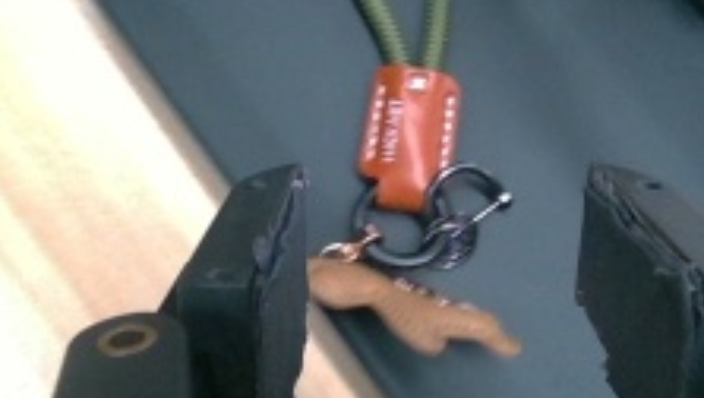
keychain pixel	(408, 134)
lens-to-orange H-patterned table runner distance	No orange H-patterned table runner in view
